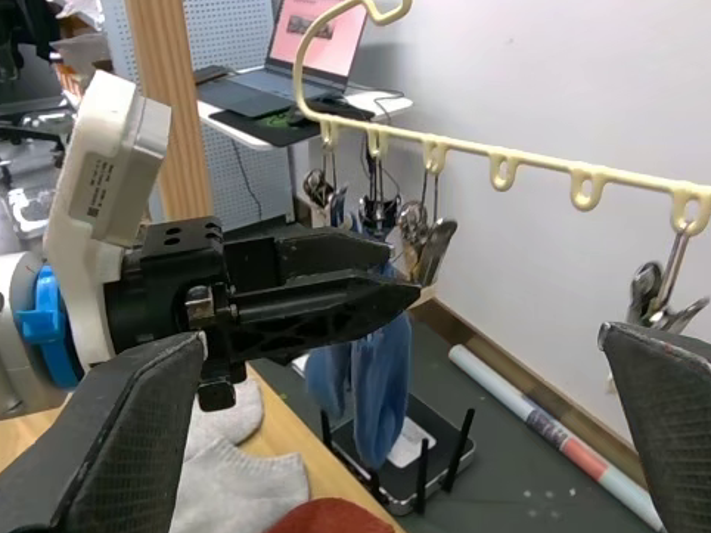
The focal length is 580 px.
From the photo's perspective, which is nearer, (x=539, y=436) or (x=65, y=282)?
(x=65, y=282)

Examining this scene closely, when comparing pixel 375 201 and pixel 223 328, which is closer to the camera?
pixel 223 328

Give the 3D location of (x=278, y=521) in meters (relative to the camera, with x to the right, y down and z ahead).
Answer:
(-0.050, 0.164, 0.364)

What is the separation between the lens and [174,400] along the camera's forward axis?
3.53 inches

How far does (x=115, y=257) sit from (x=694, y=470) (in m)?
0.176

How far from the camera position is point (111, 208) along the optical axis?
18.0cm

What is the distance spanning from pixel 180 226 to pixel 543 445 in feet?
3.829

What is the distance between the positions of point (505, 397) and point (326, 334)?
1.181 m

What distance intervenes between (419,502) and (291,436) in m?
0.704

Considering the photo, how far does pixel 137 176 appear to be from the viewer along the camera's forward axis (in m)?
0.175

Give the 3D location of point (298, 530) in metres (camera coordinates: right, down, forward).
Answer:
(-0.036, 0.168, 0.360)

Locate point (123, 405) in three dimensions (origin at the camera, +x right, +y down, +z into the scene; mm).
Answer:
(-30, 18, 74)

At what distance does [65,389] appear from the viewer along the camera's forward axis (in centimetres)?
21.3

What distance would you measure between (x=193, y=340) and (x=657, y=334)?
8.0 centimetres

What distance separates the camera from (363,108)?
1.247 metres

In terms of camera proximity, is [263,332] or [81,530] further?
[263,332]

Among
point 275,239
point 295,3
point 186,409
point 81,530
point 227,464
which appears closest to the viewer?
point 81,530

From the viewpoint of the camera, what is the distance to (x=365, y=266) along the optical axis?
254 millimetres

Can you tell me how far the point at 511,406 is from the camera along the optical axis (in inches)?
50.95

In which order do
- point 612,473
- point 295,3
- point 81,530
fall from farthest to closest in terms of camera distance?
point 295,3, point 612,473, point 81,530

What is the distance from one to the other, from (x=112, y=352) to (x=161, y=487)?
13.2 cm

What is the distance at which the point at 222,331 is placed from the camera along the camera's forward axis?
202mm

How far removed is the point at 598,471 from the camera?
1.129 m
